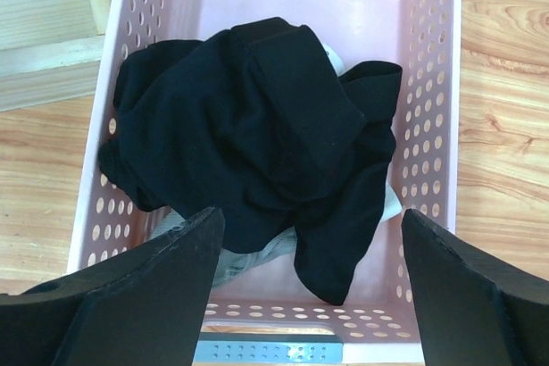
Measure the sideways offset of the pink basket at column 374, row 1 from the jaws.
right 4.6 centimeters

